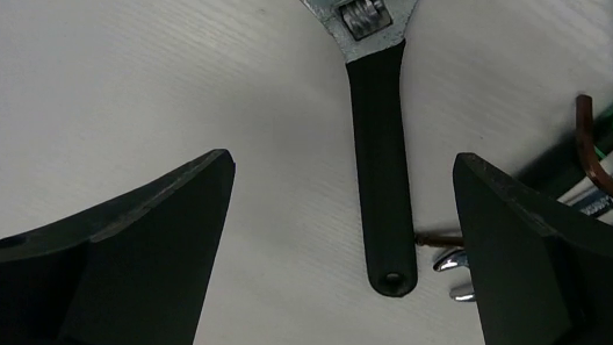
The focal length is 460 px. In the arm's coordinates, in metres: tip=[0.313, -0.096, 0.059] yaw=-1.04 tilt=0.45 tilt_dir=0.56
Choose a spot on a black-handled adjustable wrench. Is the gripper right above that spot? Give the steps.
Black-handled adjustable wrench: at (381, 115)
Spot straight below the gripper: (347, 108)
Error right in the picture ~ 0.013 m
Error up in the picture ~ 0.000 m
Picture right, in the arm's axes = (cos(yaw), sin(yaw)) = (cos(-1.04), sin(-1.04)) = (0.506, -0.862)
Picture up, in the arm's axes = (-sin(yaw), cos(yaw)) = (0.862, 0.506)
Move = error right * picture right + error up * picture up = 0.013 * (0.506, -0.862) + 0.000 * (0.862, 0.506) = (0.007, -0.011) m
Goal = tip + move = (0.313, -0.096) + (0.007, -0.011) = (0.320, -0.107) m
Distance to move = sqrt(0.007**2 + (-0.011)**2) = 0.013 m
Lined up (within 0.02 m)? 0.013 < 0.02, so yes
